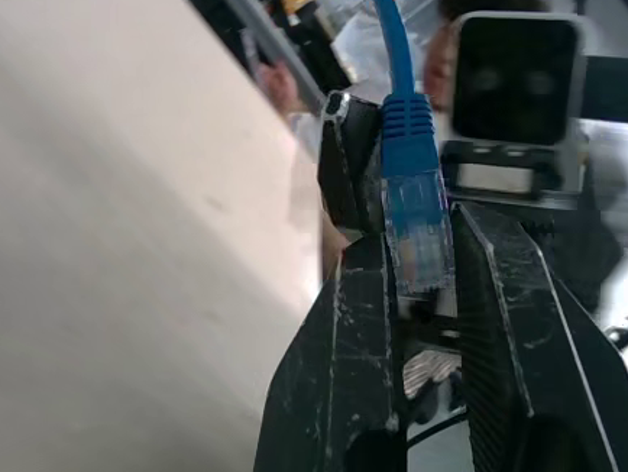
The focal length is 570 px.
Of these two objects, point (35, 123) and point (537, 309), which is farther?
point (35, 123)

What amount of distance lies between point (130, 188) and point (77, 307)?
93 millimetres

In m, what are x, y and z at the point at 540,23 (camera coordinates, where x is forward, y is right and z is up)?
(0.164, 0.068, 0.064)

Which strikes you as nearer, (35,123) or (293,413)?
(293,413)

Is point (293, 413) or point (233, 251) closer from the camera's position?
point (293, 413)

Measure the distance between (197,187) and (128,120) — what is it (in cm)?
5.4

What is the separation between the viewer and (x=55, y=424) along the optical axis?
0.524 ft

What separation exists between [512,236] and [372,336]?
30mm

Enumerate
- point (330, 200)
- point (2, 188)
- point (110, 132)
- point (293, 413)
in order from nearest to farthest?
point (293, 413) < point (330, 200) < point (2, 188) < point (110, 132)

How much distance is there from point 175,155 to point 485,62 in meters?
0.216

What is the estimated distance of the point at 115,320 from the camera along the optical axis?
20.7 centimetres

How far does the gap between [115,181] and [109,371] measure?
0.349 ft

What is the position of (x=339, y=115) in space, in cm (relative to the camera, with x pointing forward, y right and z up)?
(13.4, 0.6, 2.9)

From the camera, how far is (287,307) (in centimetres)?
35.2

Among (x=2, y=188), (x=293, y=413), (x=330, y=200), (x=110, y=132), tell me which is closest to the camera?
(x=293, y=413)

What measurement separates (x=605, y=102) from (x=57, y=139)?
0.697ft

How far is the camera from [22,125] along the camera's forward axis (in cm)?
23.2

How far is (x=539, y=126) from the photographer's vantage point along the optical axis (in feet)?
0.561

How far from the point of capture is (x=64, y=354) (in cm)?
17.8

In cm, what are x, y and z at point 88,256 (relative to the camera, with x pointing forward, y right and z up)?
(21.9, -8.2, -0.8)

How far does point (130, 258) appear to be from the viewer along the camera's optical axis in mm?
241

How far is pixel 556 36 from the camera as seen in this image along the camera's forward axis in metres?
0.162

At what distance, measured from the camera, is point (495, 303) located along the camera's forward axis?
0.069m
